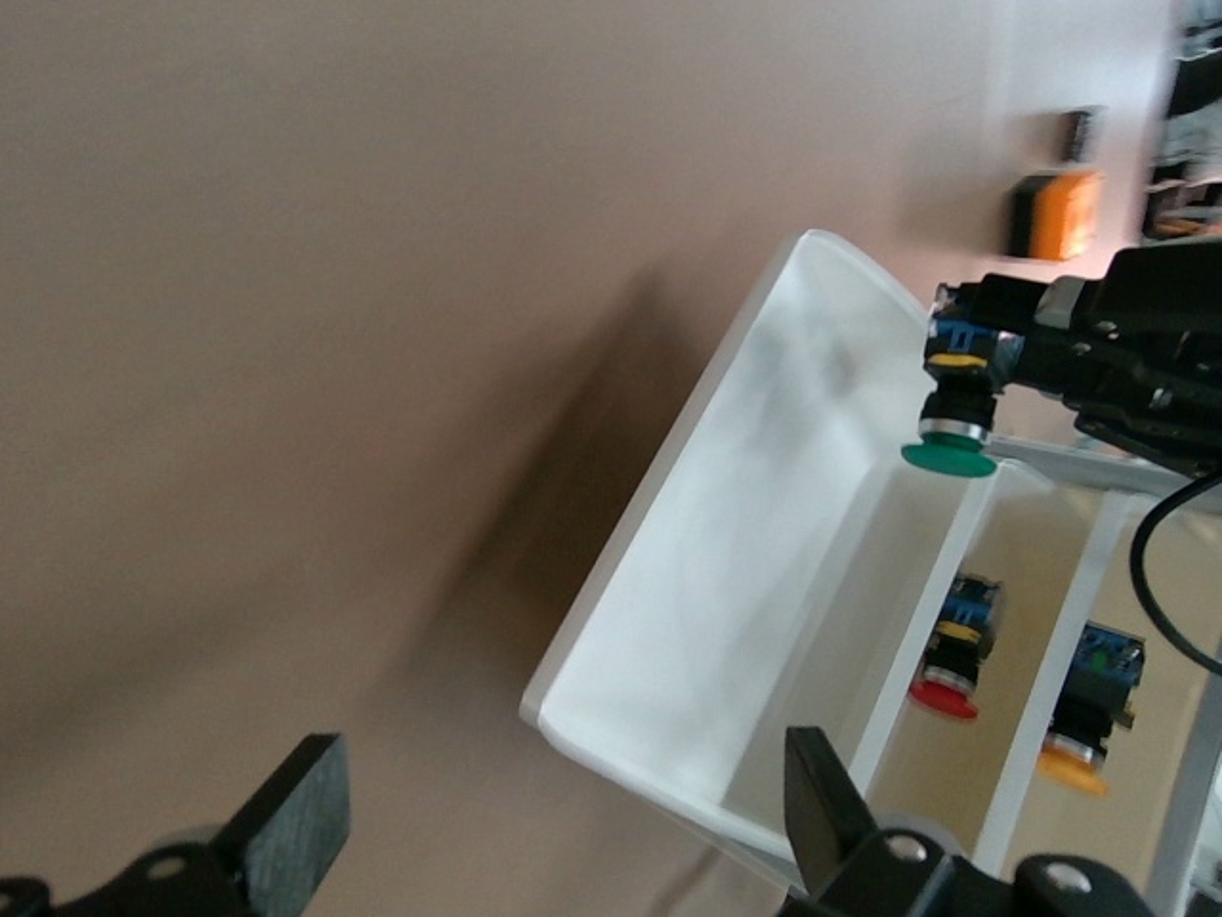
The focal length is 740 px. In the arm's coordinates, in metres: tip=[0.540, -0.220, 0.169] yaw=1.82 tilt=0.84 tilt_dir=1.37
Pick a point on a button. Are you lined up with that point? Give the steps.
Button: pixel (951, 405)
Spot straight below the gripper: (263, 509)
Error right in the picture ~ 0.277 m
Error up in the picture ~ 0.001 m
Picture right, in the arm's axes = (cos(yaw), sin(yaw)) = (cos(1.82), sin(1.82)) = (-0.247, 0.969)
Picture up, in the arm's axes = (-sin(yaw), cos(yaw)) = (-0.969, -0.247)
Move = error right * picture right + error up * picture up = 0.277 * (-0.247, 0.969) + 0.001 * (-0.969, -0.247) = (-0.069, 0.268) m
New position = tip + move = (0.540, -0.220) + (-0.069, 0.268) = (0.471, 0.048) m
Distance to move = sqrt((-0.069)**2 + 0.268**2) = 0.277 m
Lined up (within 0.02 m)? 0.277 >= 0.02, so no
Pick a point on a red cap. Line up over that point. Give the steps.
Red cap: pixel (948, 660)
Spot straight below the gripper: (263, 509)
Error right in the picture ~ 0.291 m
Error up in the picture ~ -0.153 m
Picture right, in the arm's axes = (cos(yaw), sin(yaw)) = (cos(1.82), sin(1.82)) = (-0.247, 0.969)
Picture up, in the arm's axes = (-sin(yaw), cos(yaw)) = (-0.969, -0.247)
Move = error right * picture right + error up * picture up = 0.291 * (-0.247, 0.969) + (-0.153) * (-0.969, -0.247) = (0.076, 0.320) m
New position = tip + move = (0.540, -0.220) + (0.076, 0.320) = (0.616, 0.100) m
Distance to move = sqrt(0.076**2 + 0.320**2) = 0.329 m
Lined up to begin with (within 0.02 m)? 0.329 >= 0.02, so no
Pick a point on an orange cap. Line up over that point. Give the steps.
Orange cap: pixel (1089, 709)
Spot straight below the gripper: (263, 509)
Error right in the picture ~ 0.290 m
Error up in the picture ~ -0.144 m
Picture right, in the arm's axes = (cos(yaw), sin(yaw)) = (cos(1.82), sin(1.82)) = (-0.247, 0.969)
Picture up, in the arm's axes = (-sin(yaw), cos(yaw)) = (-0.969, -0.247)
Move = error right * picture right + error up * picture up = 0.290 * (-0.247, 0.969) + (-0.144) * (-0.969, -0.247) = (0.068, 0.317) m
New position = tip + move = (0.540, -0.220) + (0.068, 0.317) = (0.608, 0.097) m
Distance to move = sqrt(0.068**2 + 0.317**2) = 0.324 m
Lined up to begin with (within 0.02 m)? 0.324 >= 0.02, so no
